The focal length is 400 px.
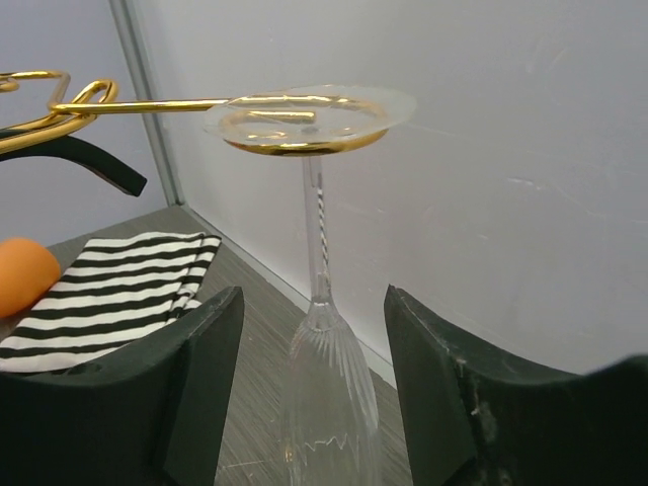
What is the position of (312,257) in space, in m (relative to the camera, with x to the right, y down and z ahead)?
(-0.007, 0.012, 0.459)

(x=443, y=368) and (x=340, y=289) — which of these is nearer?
(x=443, y=368)

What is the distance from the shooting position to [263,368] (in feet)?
1.320

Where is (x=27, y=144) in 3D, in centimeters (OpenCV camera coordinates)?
(-10.7, -3.8, 14.5)

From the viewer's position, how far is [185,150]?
685 mm

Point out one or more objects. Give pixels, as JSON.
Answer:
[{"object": "rack", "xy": [151, 104]}, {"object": "glass", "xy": [326, 370]}]

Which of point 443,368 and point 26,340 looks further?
point 26,340

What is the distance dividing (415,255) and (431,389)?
0.244 meters

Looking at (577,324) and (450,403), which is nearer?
(450,403)

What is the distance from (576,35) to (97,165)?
22.8cm

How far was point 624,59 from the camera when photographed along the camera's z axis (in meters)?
0.173

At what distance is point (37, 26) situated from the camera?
0.591m

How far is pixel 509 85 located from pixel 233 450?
33.1 cm

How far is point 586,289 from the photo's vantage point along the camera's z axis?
0.222 meters

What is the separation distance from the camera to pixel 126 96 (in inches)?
27.40

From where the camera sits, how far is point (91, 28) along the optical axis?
630mm

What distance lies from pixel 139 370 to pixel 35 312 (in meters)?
0.526

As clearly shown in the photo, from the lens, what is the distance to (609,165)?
7.55 inches
